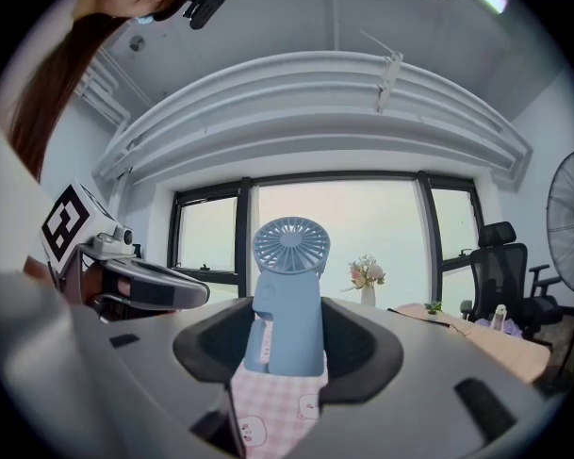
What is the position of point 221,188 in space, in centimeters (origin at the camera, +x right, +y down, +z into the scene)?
(-65.7, -41.0, 134.0)

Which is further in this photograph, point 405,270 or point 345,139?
point 405,270

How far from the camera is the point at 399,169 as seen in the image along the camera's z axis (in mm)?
1049

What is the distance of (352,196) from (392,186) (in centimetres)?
43.0

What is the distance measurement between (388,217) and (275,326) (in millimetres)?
1379

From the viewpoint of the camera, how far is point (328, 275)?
3.639 ft

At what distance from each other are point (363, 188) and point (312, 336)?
137.6cm

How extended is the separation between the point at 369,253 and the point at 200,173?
64.46 inches

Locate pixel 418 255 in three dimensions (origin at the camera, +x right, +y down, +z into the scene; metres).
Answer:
(1.181, 0.237, 0.996)

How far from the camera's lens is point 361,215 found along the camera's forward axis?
1.146 metres

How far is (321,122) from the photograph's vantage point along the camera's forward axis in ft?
3.024

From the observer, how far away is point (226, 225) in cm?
130.2

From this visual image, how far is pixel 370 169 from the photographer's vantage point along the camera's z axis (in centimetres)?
111.2

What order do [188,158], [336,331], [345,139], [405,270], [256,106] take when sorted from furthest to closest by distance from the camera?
[188,158] > [405,270] > [345,139] > [256,106] > [336,331]

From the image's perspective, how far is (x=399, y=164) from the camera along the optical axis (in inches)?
38.75

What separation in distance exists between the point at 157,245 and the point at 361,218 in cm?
199.3

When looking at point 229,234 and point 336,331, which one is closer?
point 336,331

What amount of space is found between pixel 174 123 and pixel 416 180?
84.76 inches

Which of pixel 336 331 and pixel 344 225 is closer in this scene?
pixel 336 331

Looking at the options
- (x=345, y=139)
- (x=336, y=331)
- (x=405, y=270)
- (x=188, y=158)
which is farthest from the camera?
(x=188, y=158)

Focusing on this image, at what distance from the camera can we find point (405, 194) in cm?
110.1

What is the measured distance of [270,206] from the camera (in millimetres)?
1287

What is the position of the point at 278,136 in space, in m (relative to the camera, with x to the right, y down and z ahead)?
(-0.067, -0.731, 0.999)
